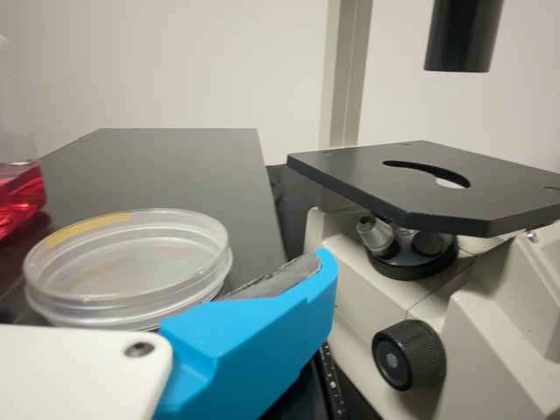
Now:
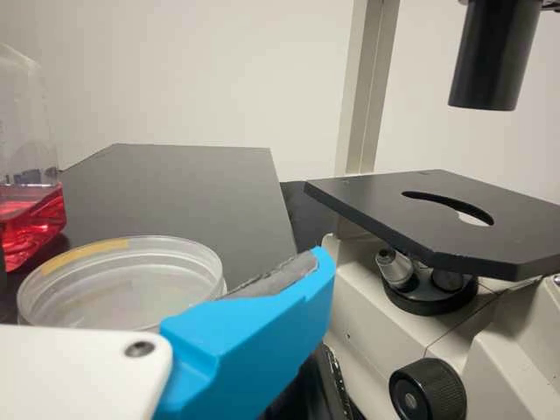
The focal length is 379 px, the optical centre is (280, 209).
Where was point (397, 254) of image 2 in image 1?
[378, 221]
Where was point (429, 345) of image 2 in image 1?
[410, 307]
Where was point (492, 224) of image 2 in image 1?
[468, 186]
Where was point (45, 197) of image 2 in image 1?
[21, 175]
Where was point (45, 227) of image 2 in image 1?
[26, 206]
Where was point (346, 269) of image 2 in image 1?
[332, 241]
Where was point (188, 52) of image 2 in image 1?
[172, 35]
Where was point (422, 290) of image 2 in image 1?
[403, 255]
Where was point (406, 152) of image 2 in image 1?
[395, 130]
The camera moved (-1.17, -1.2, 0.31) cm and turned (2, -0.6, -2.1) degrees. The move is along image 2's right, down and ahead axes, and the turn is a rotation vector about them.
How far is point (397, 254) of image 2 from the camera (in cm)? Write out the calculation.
Same point in image 1: (378, 221)
Lens distortion: small
Corrected for the turn = (378, 221) rotated by (-2, 0.6, 2.1) degrees = (382, 238)
Parallax in y = 238 - 254 = -16 px
Pixels from centre = 238 - 209 = 29 px
Depth = (focal length * move down - pixels from centre * move ahead) / parallax = (379 * (-1.2) - 29 * 0.31) / (-16) = (-454.8 - 8.99) / (-16) = -463.79 / (-16) = 29.0 cm
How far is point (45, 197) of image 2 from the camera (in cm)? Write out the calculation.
Same point in image 1: (21, 175)
Lens distortion: small
Corrected for the turn = (21, 175) rotated by (-2, 0.6, 2.1) degrees = (29, 179)
Parallax in y = 179 - 197 = -18 px
Pixels from centre = 179 - 209 = -30 px
Depth = (focal length * move down - pixels from centre * move ahead) / parallax = (379 * (-1.2) - (-30) * 0.31) / (-18) = (-454.8 - (-9.3)) / (-18) = -445.5 / (-18) = 24.8 cm
